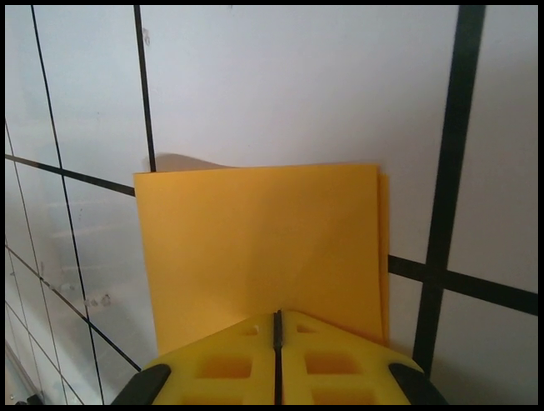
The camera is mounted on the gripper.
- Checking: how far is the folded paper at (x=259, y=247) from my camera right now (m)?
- ~0.093 metres.
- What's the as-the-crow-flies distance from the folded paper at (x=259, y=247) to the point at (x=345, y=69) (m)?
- ~0.050 metres.
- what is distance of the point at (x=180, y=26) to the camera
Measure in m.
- ~0.096 metres.
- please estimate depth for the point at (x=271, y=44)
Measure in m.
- ~0.077 metres.
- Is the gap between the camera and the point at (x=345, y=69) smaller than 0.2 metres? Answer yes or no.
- Yes.
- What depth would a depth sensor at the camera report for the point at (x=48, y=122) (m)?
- ~0.184 metres.
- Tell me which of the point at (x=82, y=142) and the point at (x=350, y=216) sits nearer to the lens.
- The point at (x=350, y=216).
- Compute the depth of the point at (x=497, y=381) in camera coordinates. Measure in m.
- ~0.061 metres.
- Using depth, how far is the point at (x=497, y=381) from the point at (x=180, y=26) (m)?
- ~0.116 metres.
